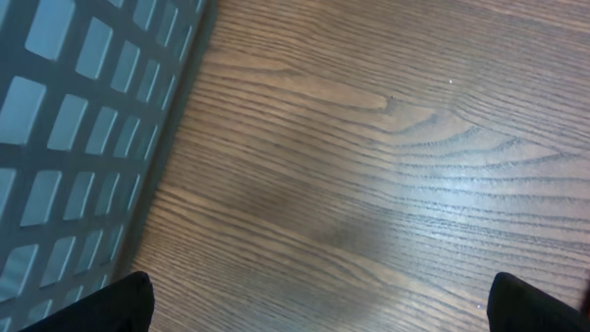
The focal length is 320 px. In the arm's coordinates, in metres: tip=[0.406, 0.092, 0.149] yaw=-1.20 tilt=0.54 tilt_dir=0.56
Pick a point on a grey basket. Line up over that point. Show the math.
Grey basket: at (101, 55)
Where the gripper would land: (335, 236)
Gap right in the image ≈ -0.108 m
Gap up in the image ≈ 0.095 m
Image right, in the arm's axes = (cos(yaw), sin(yaw)) = (cos(-1.20), sin(-1.20)) = (0.362, -0.932)
Image up, in the arm's axes = (-sin(yaw), cos(yaw)) = (0.932, 0.362)
Move = gap right * image right + gap up * image up = -0.108 * (0.362, -0.932) + 0.095 * (0.932, 0.362) = (0.049, 0.135) m
Goal = tip + move = (0.406, 0.092) + (0.049, 0.135) = (0.455, 0.227) m
Distance to move = sqrt(0.049^2 + 0.135^2) = 0.144 m
Lined up already (within 0.02 m)? 0.144 >= 0.02, so no
